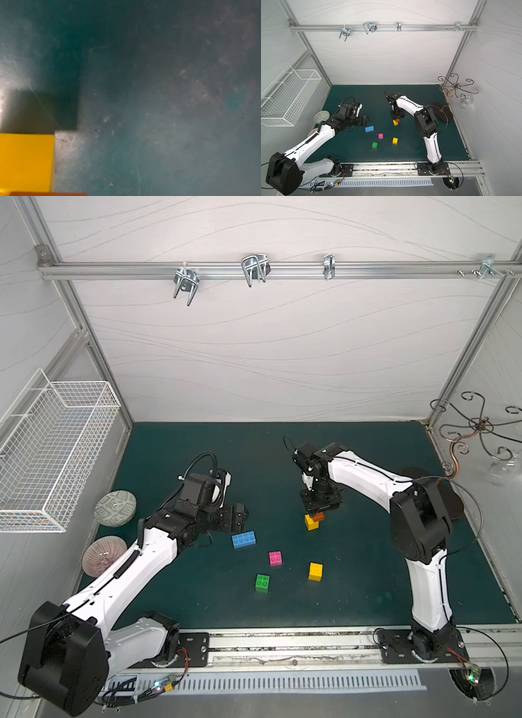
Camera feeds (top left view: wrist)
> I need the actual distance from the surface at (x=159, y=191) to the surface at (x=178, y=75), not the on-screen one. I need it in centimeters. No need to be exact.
about 7 cm
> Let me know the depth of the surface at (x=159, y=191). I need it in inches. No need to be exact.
about 7 in
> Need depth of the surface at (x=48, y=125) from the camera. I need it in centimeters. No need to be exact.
about 12 cm
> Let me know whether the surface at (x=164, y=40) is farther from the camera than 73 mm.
yes
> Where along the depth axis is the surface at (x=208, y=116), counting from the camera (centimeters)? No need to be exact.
about 15 cm
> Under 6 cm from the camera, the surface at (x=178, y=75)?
no
